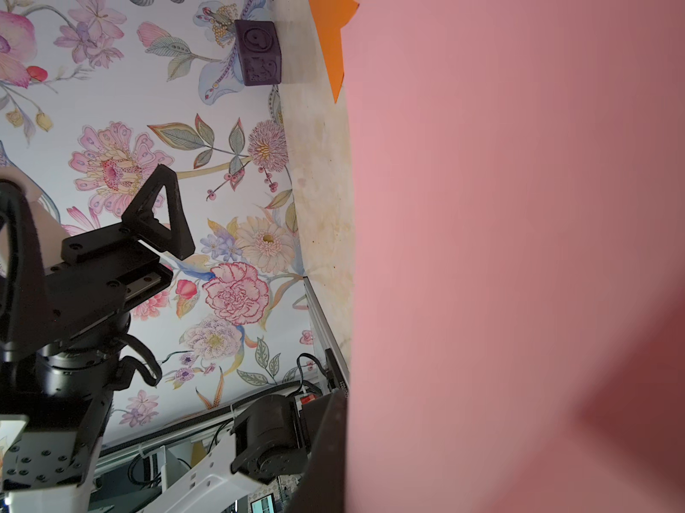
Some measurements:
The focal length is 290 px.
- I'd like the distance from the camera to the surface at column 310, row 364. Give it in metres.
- about 0.809m
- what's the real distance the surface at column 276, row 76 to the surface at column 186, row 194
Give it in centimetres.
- about 27.1cm
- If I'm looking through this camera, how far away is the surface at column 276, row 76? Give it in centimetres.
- about 43.1cm
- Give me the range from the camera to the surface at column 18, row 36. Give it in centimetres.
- about 40.9cm
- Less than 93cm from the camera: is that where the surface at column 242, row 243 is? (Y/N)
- Y
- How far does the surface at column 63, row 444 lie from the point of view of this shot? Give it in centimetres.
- about 25.2cm
